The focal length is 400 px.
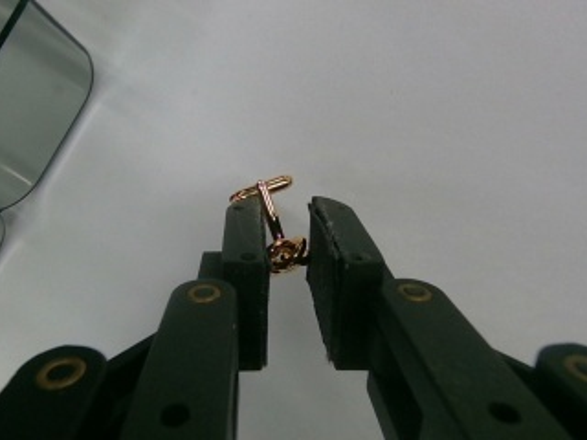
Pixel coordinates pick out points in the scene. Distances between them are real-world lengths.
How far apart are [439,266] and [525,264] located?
2.7 cm

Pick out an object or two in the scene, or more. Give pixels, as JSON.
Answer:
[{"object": "gold cufflink", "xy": [274, 220]}]

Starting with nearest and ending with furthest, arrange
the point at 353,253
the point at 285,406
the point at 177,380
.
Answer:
the point at 177,380, the point at 353,253, the point at 285,406

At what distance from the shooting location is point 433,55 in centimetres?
13.6

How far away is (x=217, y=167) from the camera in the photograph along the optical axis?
0.444 ft

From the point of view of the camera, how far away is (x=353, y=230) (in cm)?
8.5

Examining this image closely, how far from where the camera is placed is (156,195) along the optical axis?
135mm

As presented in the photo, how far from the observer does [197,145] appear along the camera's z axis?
0.444 feet

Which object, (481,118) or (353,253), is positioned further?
(481,118)

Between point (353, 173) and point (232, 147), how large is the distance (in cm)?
4.2

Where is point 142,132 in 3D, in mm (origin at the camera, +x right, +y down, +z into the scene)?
(-53, -30, 135)

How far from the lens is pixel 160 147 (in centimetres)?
13.5

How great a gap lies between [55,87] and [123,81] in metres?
0.024

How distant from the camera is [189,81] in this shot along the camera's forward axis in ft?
0.446

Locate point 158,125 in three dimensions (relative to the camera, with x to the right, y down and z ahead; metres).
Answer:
(-0.047, -0.033, 0.136)

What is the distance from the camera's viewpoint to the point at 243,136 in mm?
136

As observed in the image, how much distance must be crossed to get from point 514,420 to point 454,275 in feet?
0.294

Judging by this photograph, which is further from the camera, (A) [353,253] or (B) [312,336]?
(B) [312,336]
